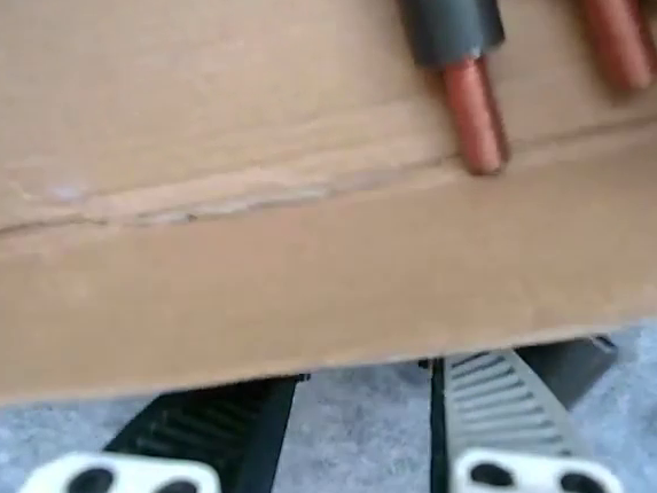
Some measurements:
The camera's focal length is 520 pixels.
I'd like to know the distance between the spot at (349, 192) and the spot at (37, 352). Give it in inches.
2.4 inches
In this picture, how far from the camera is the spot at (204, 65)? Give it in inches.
4.0 inches
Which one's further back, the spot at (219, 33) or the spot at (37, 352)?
The spot at (219, 33)
